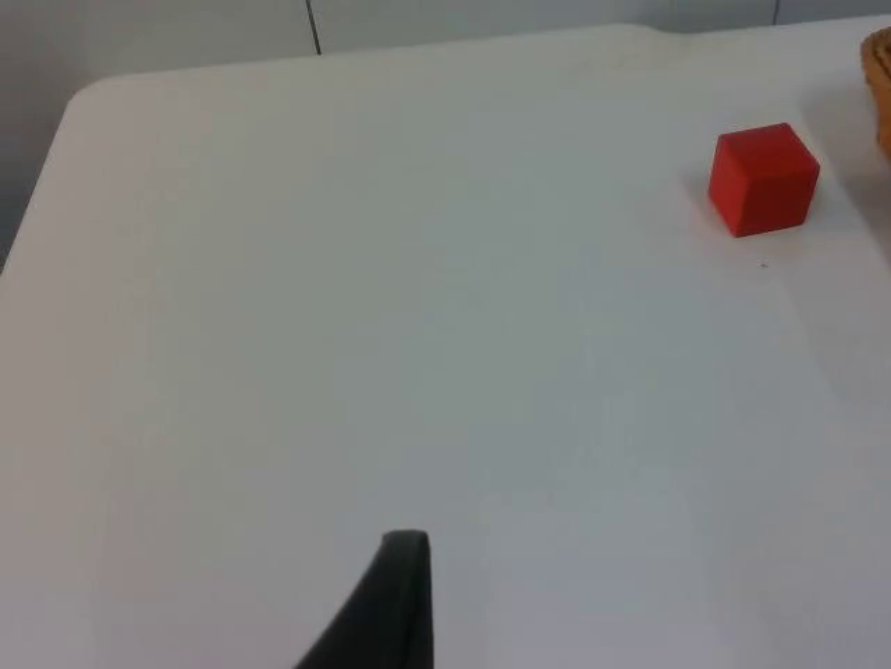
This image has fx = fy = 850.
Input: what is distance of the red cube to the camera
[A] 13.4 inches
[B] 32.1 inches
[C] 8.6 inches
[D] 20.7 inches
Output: [D]
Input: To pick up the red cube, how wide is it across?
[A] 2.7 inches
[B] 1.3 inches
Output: [A]
